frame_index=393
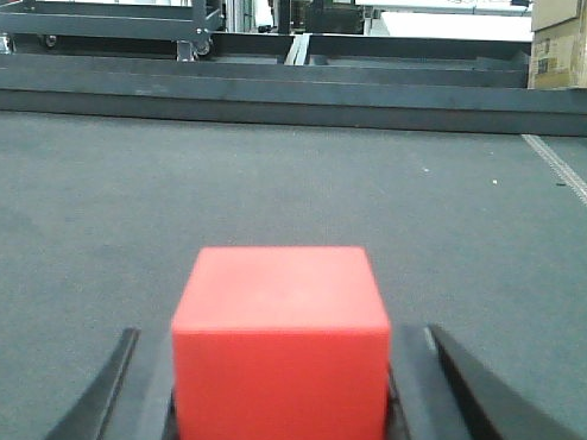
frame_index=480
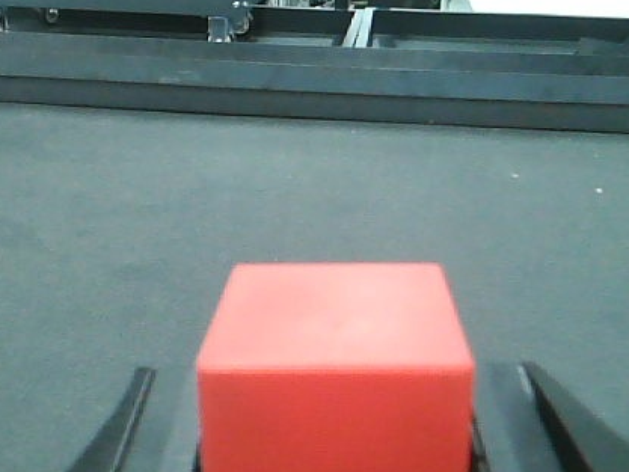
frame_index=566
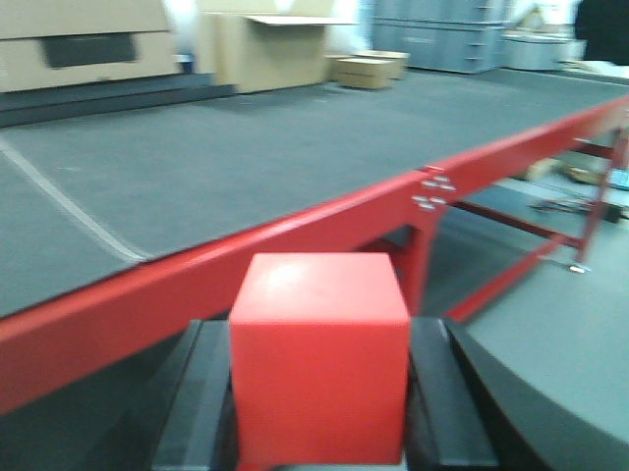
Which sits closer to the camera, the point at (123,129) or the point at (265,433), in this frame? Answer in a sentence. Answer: That would be the point at (265,433).
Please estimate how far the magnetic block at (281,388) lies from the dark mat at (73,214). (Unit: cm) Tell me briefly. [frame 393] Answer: Just about 66.6 cm.
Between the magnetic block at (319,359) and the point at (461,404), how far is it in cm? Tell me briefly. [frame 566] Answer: About 2.7 cm.
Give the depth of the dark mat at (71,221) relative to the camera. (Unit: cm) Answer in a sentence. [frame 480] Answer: I'd say 75.9 cm.
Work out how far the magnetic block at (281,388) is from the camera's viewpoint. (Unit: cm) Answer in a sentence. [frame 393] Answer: That's 9.0 cm.
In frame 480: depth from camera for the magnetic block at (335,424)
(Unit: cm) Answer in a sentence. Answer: The depth is 9.1 cm.
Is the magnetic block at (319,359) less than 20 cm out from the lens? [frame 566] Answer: Yes
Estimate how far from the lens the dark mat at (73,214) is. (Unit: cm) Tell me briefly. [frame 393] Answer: Somewhere near 70.2 cm.
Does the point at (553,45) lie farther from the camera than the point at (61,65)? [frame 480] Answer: Yes
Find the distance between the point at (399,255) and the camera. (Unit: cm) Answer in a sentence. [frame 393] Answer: It's about 64.0 cm away.
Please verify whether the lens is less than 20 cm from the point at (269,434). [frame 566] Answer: Yes
